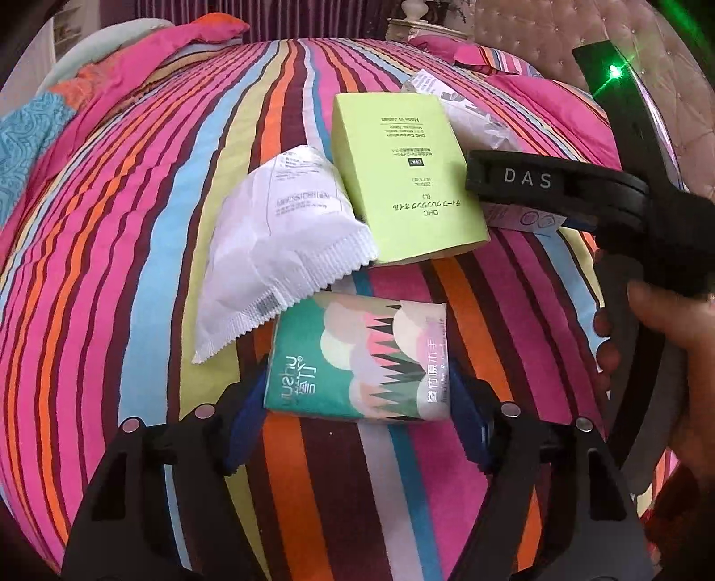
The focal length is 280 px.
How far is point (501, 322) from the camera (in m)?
0.134
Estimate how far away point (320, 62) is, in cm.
41.9
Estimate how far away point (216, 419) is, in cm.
6.9
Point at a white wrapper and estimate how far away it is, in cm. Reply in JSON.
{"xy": [277, 241], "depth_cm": 9.0}
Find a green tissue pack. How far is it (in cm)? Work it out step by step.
Position in the image: (357, 357)
Opposite edges: (271, 350), (447, 361)
Apparent size = √((447 − 271)² + (361 − 350)²) = 176 px
True size ≈ 6.6 cm
Depth = focal length × true size / apparent size = 280 × 6.6 / 176 = 10.5 cm
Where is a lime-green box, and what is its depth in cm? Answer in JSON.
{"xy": [406, 178], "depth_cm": 10.3}
